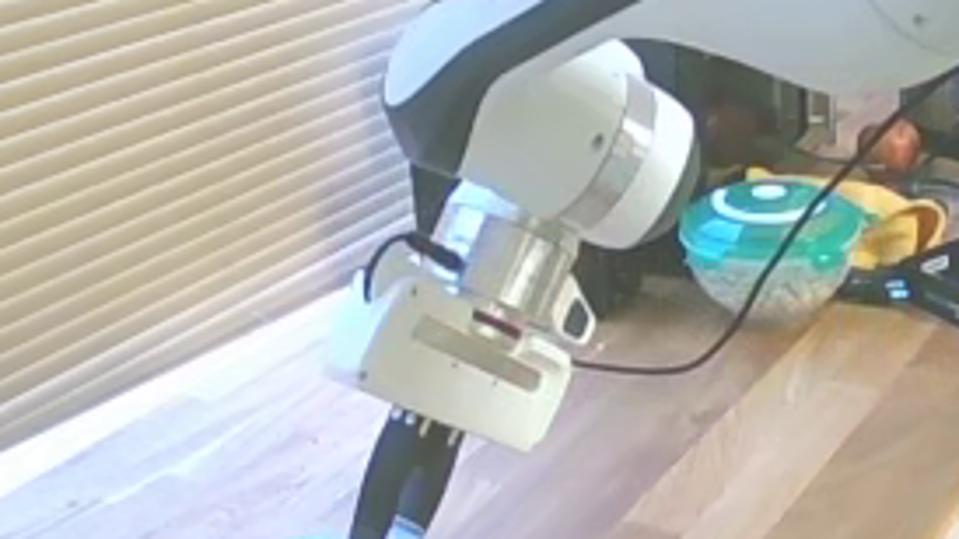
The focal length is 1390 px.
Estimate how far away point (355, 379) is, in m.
0.765
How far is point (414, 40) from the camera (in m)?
0.714
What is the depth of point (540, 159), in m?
0.723
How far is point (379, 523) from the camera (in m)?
0.828
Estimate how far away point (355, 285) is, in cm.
78.1
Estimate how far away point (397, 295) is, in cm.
76.9
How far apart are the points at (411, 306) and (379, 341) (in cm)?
2.8
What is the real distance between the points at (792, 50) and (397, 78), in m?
0.225
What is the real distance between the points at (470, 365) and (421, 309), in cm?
6.4
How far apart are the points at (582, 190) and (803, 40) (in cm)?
18.7
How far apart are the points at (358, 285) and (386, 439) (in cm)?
10.3
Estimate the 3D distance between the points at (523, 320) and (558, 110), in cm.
16.9
